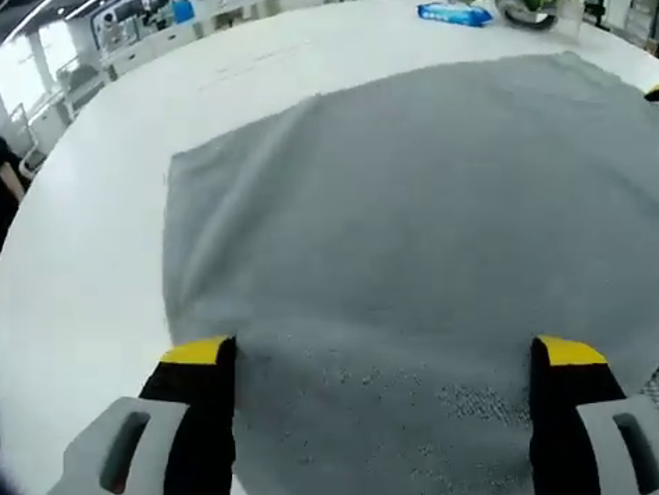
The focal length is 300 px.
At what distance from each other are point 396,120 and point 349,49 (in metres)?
0.251

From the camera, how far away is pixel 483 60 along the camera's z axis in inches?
12.47

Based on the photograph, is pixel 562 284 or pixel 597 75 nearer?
pixel 562 284

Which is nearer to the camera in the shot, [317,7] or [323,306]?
[323,306]

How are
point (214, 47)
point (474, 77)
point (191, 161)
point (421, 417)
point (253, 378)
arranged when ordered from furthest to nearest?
point (214, 47)
point (474, 77)
point (191, 161)
point (253, 378)
point (421, 417)

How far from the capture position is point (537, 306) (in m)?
0.119

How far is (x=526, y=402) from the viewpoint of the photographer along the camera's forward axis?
96 mm

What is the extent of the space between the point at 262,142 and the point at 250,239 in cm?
10.8

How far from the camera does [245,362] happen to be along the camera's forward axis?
13.1 centimetres

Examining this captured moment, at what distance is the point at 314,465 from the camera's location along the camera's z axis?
9.7 centimetres

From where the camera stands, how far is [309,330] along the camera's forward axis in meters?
0.137

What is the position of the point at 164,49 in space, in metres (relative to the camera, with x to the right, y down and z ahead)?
(-1.471, -1.562, 1.767)

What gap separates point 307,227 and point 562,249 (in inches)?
6.05

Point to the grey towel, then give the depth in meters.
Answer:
(449, 214), 0.163 meters

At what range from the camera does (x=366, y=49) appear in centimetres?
37.4

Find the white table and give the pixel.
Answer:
[88, 188]

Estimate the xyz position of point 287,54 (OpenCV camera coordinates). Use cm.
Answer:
(-8.2, -31.1, 40.9)

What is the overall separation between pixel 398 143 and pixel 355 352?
157 mm

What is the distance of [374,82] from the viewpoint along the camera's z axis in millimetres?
286
